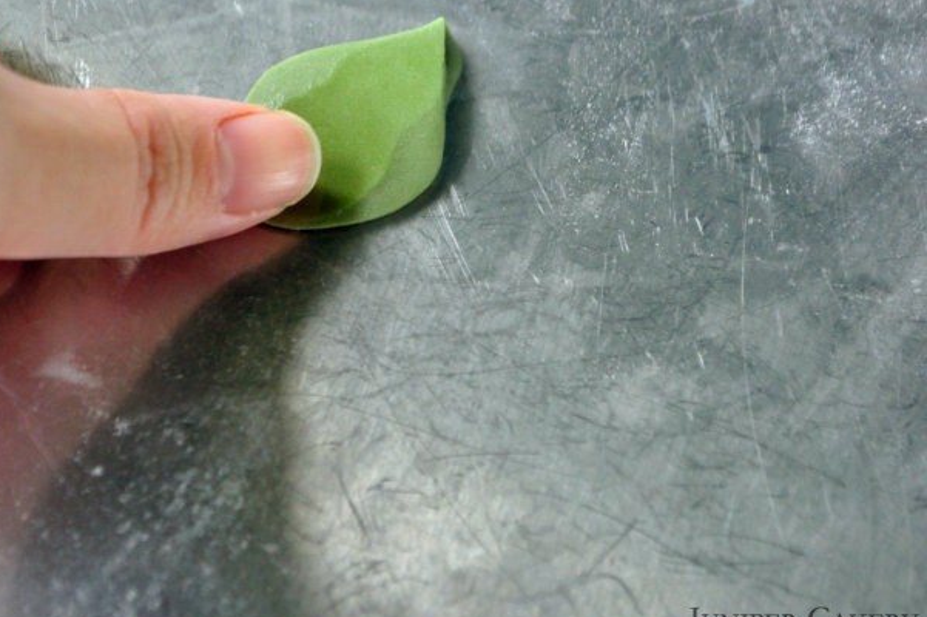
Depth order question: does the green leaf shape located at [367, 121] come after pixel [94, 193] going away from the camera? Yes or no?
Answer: yes
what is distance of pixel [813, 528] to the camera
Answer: approx. 18cm
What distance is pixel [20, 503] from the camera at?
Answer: approx. 18cm
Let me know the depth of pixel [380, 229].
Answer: approx. 20cm
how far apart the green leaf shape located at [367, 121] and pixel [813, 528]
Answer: approx. 8cm
